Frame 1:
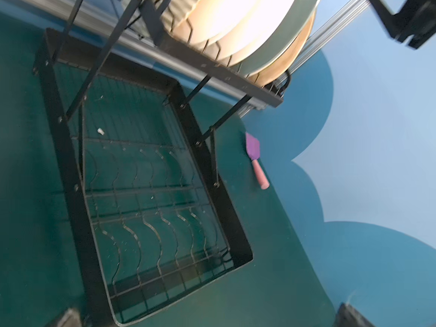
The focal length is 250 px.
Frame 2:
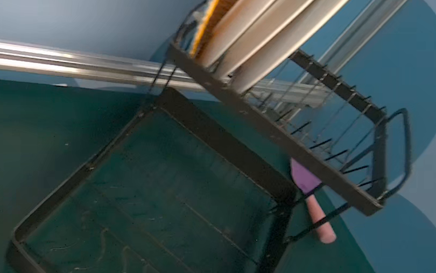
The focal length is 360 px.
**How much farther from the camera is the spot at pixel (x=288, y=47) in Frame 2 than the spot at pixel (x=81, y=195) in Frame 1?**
3.9 in

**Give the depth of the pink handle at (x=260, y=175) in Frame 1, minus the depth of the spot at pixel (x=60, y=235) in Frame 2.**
12.1 in

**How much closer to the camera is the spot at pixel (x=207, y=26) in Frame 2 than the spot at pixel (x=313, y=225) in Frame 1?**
15.3 in

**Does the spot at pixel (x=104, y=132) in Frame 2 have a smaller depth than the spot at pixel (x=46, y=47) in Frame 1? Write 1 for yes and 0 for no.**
0

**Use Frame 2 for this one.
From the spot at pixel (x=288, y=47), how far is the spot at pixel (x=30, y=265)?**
12.9 in

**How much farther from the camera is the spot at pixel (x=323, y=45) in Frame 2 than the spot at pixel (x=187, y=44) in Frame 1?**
25.6 in

